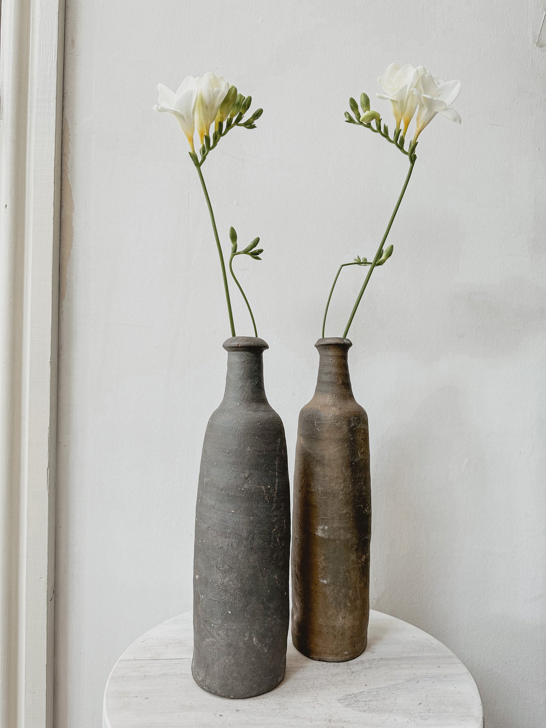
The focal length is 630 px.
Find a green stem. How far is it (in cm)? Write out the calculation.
Pixel: (379, 249)
Endpoints: (344, 338), (414, 159)
Size in pixels = sqrt((414 - 344)^2 + (338 - 159)^2) = 192 px
Actual size ≈ 17.3 cm
Distance from the camera = focal length * actual size / size in pixels = 630 * 17.3 / 192 = 56.8 cm
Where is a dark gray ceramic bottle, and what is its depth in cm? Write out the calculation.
Pixel: (241, 537)
Endpoints: (238, 697), (247, 336)
Size in pixels = sqrt((247 - 238)^2 + (697 - 336)^2) = 361 px
Actual size ≈ 28.9 cm
Distance from the camera = focal length * actual size / size in pixels = 630 * 28.9 / 361 = 50.4 cm
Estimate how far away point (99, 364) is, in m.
0.691
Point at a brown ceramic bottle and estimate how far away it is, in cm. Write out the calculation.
Pixel: (331, 515)
Endpoints: (329, 659), (333, 339)
Size in pixels = sqrt((333 - 329)^2 + (659 - 339)^2) = 320 px
Actual size ≈ 28.3 cm
Distance from the camera = focal length * actual size / size in pixels = 630 * 28.3 / 320 = 55.7 cm
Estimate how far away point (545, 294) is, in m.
0.724
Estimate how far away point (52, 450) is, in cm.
67.8
